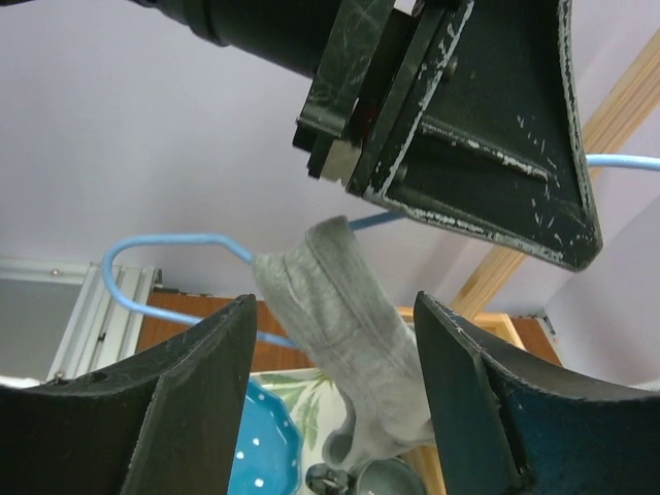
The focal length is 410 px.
Input: From the tips of the fingers, how far forward along the approach axis is the mug?
Output: about 1.0 centimeters
Input: Estimate how far the mug sits to the left or right of the gripper tips.
Output: right 5.7 centimeters
